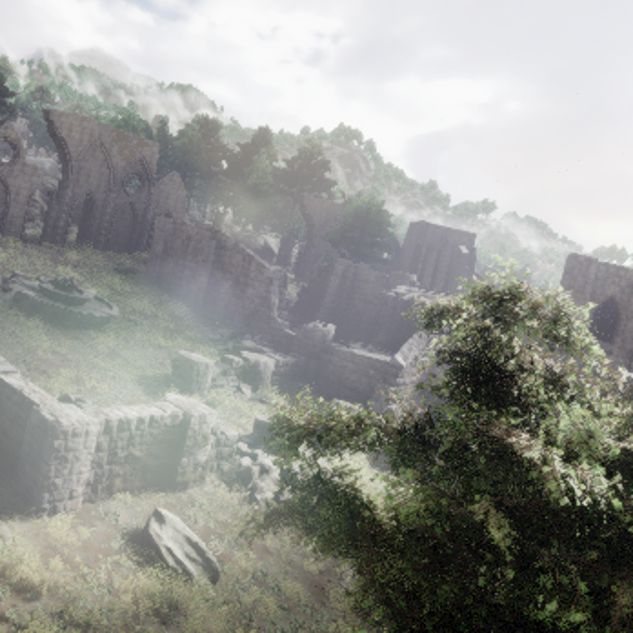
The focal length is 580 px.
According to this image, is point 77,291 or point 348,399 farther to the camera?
point 348,399

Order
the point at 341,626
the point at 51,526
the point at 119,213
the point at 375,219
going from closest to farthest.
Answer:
the point at 51,526 → the point at 341,626 → the point at 119,213 → the point at 375,219

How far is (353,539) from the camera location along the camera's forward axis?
9996 mm

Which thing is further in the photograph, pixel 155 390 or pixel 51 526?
pixel 155 390

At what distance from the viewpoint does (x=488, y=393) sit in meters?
9.64

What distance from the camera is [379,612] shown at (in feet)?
30.0

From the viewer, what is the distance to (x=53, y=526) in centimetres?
1383

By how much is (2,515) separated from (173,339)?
1774 cm

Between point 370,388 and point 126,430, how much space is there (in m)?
17.9

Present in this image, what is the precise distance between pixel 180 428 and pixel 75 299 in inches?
516

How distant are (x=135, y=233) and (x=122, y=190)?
387cm

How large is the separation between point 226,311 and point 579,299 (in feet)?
72.2

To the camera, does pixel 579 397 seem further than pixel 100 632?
No

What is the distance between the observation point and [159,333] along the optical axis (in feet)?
103

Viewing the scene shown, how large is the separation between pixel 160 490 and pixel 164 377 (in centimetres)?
854

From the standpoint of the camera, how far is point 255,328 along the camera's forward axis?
36281mm

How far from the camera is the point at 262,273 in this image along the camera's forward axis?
119 ft

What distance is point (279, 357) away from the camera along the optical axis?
31.1 m

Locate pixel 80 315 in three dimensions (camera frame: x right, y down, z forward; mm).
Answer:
(-11319, -29, 26604)

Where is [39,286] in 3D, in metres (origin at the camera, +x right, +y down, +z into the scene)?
(-13.87, -1.46, 27.27)

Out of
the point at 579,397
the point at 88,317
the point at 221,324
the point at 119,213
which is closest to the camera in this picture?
the point at 579,397

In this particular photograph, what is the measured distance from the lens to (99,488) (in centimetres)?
1590

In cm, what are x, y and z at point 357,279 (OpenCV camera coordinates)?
(271, -287, 4344)
